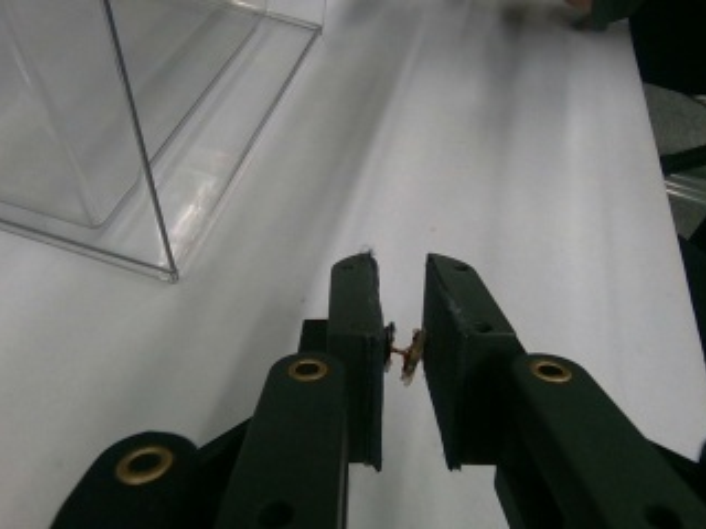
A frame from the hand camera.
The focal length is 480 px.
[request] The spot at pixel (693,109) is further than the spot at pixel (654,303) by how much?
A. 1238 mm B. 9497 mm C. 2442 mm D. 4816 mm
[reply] A
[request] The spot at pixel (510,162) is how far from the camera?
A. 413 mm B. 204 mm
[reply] B
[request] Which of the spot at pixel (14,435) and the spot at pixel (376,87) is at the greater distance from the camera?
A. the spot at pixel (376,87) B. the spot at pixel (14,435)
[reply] A
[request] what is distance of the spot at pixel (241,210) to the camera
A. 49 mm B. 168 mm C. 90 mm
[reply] B
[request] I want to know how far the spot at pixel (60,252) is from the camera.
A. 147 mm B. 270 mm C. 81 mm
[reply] A
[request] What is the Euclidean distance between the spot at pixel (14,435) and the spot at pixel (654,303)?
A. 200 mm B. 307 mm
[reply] A
